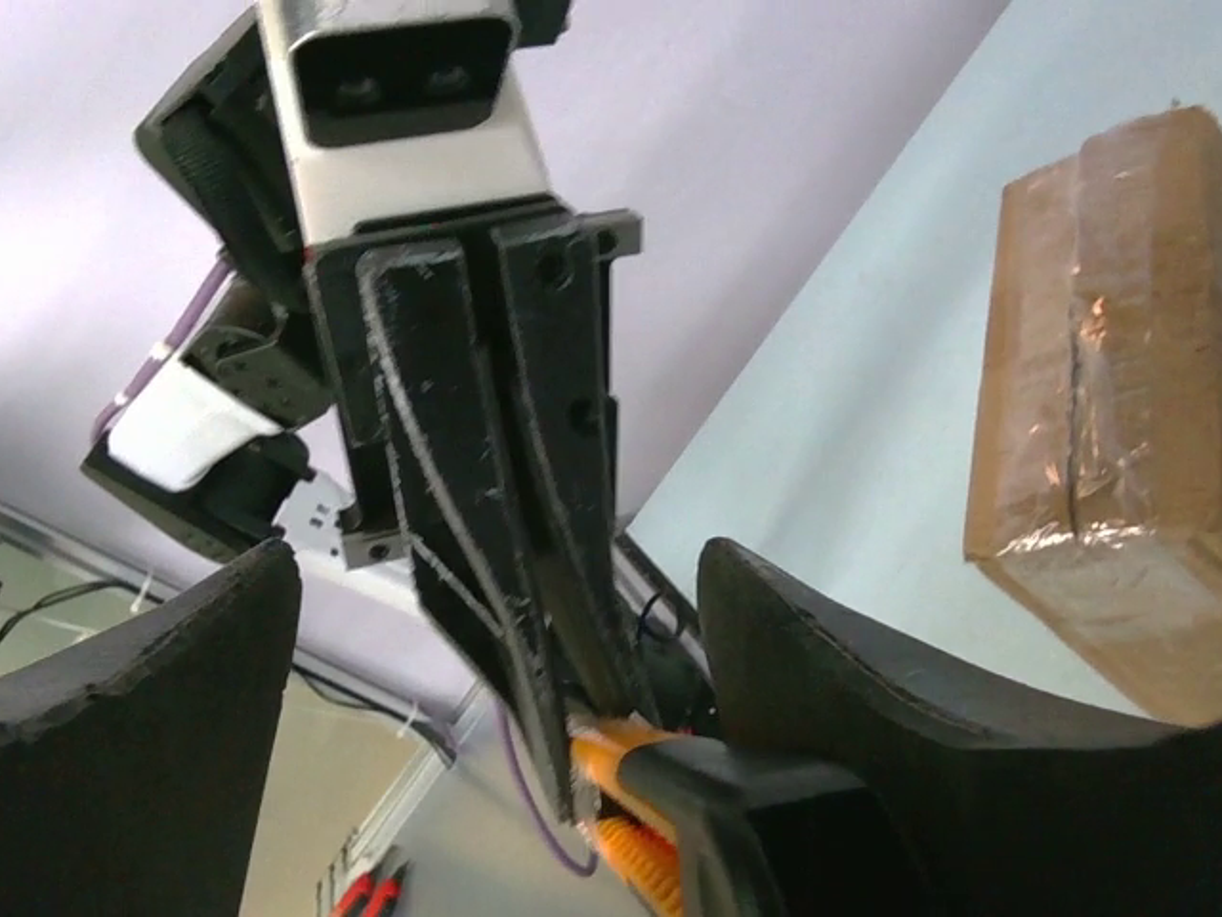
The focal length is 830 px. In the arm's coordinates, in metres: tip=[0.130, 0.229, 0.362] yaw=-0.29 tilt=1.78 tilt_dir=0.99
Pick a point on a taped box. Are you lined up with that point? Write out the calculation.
Taped box: at (1137, 469)
Where the gripper would land, going straight down: right of the picture
Offset right in the picture: about 0.086 m, ignoring height (the point only appears left of the landing spot because of the viewpoint)
Offset up in the picture: about 0.101 m
Picture right, in the arm's axes = (cos(yaw), sin(yaw)) = (cos(-0.29), sin(-0.29)) = (0.958, -0.286)
Picture up, in the arm's axes = (-sin(yaw), cos(yaw)) = (0.286, 0.958)
Move = offset right * picture right + offset up * picture up = 0.086 * (0.958, -0.286) + 0.101 * (0.286, 0.958) = (0.111, 0.072) m
Goal = tip + move = (0.130, 0.229) + (0.111, 0.072) = (0.241, 0.301) m
Distance to move = sqrt(0.111^2 + 0.072^2) = 0.132 m
Lined up (within 0.02 m)? 0.132 >= 0.02, so no
